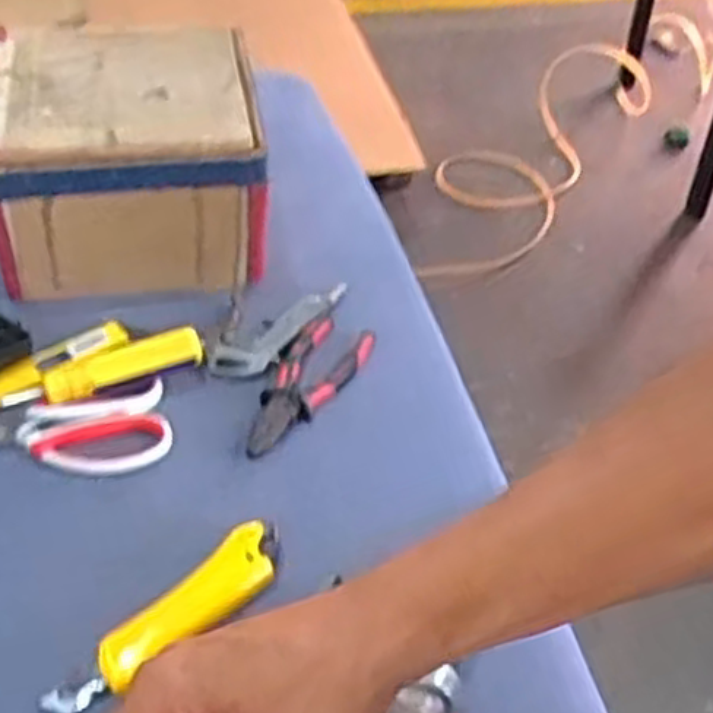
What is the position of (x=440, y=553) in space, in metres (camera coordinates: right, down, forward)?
(0.029, 0.070, 0.363)

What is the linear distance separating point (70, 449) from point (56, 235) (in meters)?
0.18

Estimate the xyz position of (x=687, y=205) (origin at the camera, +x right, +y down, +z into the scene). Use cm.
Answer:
(72.1, -32.9, 228.0)

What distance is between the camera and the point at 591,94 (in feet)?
8.55

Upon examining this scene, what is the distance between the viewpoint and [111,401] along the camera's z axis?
714 millimetres

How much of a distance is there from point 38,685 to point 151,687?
0.914 ft

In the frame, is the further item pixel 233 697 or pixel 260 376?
pixel 260 376

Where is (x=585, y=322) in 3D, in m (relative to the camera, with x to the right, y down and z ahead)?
(0.460, -0.068, 2.090)

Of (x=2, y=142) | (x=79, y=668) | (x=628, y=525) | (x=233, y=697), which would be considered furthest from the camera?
(x=2, y=142)

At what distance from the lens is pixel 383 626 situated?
0.34m

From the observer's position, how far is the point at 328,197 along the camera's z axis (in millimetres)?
949

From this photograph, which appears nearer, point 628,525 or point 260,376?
point 628,525

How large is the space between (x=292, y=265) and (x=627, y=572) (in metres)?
0.53

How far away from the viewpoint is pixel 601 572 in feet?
1.19

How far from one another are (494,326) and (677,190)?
1.979 feet

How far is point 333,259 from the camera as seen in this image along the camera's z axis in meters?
0.86

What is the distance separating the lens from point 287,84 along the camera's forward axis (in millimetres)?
1062

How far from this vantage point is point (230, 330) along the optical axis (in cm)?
79.4

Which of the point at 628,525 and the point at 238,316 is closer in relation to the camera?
the point at 628,525

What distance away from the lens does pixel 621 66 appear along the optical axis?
2.64 m

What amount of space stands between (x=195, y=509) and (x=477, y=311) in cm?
143.5

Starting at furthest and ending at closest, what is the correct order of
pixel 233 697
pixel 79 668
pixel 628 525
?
pixel 79 668
pixel 628 525
pixel 233 697

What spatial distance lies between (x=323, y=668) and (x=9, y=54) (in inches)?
26.66
